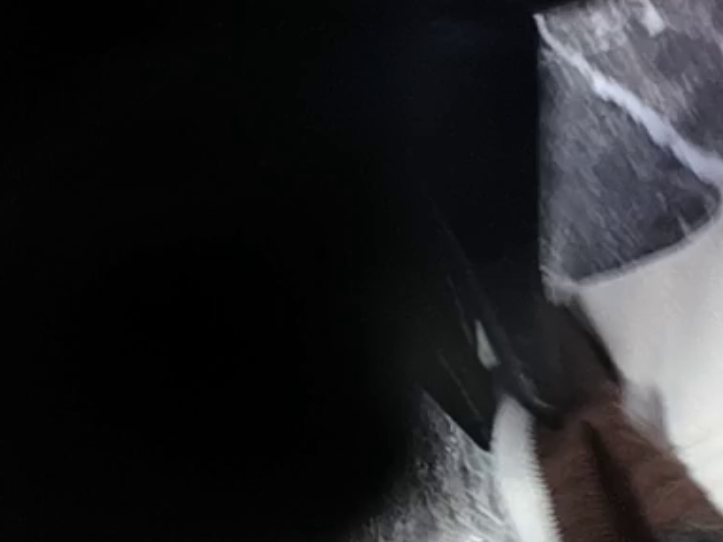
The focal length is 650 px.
The image puts pixel 604,224 at a depth of 14.8 centimetres.
Pixel 616,425 has a depth from the camera of 11.5 centimetres.
The distance between the lens and pixel 580,129 is 16.7 centimetres.
Pixel 532,12 has a depth from the camera of 7.6 centimetres.
The depth of pixel 581,383 is 12.1 centimetres.
The distance between the camera and pixel 631,444 comes out to 11.2 centimetres.
The estimated depth of pixel 693,393 from the camera is 11.1 centimetres.
